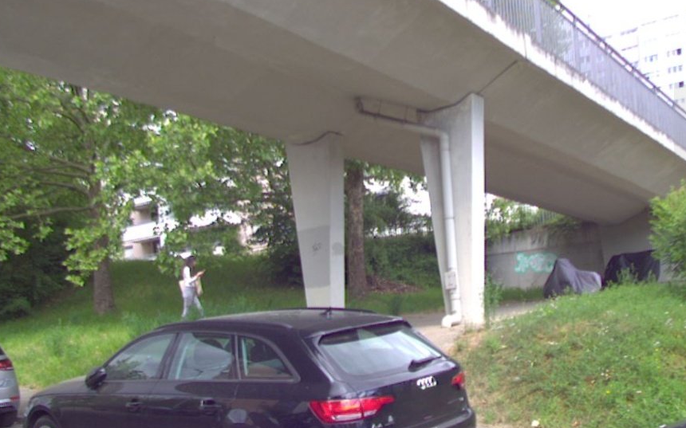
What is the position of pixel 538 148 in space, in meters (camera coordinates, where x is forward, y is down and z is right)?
(17.18, -1.34, 4.19)

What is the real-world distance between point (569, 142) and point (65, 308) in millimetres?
20055

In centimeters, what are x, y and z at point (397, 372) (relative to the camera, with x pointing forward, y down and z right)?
(534, 105, 38)

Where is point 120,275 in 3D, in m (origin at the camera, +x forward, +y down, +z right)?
(33.63, 2.53, -9.28)

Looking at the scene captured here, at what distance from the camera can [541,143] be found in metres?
16.8

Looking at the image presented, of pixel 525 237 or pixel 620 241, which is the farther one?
pixel 525 237

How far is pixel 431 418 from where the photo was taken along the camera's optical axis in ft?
17.4

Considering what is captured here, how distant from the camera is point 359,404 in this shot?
499 centimetres

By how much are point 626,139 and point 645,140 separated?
97 centimetres

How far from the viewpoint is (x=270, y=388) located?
5.22 m

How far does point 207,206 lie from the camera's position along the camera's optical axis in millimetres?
20425

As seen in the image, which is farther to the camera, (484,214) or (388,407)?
(484,214)

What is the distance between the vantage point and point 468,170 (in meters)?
13.4

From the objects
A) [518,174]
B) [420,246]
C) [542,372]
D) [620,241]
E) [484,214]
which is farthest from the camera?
[420,246]

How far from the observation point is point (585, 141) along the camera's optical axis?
17732mm

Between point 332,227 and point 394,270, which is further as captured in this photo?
point 394,270

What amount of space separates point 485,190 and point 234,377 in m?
8.81

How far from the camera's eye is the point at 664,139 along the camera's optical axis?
2020 centimetres

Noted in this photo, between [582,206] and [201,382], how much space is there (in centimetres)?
2247

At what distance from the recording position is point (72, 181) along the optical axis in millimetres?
32362

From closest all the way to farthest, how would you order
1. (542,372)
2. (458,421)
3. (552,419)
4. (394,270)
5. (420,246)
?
1. (458,421)
2. (552,419)
3. (542,372)
4. (394,270)
5. (420,246)

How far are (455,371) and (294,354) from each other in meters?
1.22

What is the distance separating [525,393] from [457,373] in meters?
3.17
